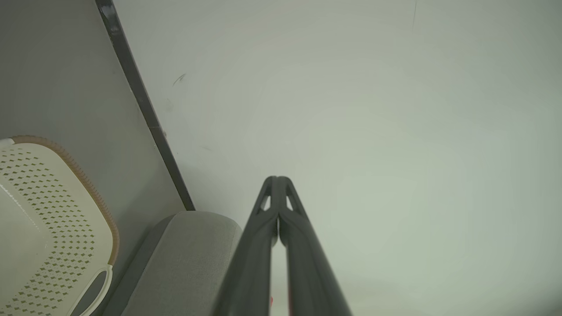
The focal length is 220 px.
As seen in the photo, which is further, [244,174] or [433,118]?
[244,174]

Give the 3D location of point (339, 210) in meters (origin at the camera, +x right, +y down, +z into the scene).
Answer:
(0.158, 0.115, 0.576)

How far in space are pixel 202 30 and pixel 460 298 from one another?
1.233m

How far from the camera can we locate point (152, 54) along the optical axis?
0.455 meters

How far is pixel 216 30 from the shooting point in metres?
0.415

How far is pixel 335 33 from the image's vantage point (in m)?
0.395

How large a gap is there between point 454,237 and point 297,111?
2.005ft

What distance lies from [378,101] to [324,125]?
0.398ft

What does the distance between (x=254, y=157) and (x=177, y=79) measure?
0.813 feet

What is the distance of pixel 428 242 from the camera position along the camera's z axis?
2.080 ft

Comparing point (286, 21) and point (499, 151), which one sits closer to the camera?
point (286, 21)

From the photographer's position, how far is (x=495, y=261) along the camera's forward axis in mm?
678

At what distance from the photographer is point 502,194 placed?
53.4cm

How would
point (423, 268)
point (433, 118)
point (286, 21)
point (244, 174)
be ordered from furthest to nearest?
point (423, 268)
point (244, 174)
point (433, 118)
point (286, 21)

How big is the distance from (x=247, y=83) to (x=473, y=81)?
457 mm

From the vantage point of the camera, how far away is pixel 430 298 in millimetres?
812

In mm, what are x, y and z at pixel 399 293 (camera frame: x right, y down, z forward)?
(461, 490, 809)

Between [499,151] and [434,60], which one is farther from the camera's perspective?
[499,151]

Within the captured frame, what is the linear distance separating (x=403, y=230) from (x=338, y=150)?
318 mm

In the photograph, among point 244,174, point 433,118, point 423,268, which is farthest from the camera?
point 423,268

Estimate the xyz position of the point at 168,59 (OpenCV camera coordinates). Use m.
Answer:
(-0.243, -0.237, 0.452)

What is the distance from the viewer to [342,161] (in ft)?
1.678

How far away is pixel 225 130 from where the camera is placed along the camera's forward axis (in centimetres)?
51.0
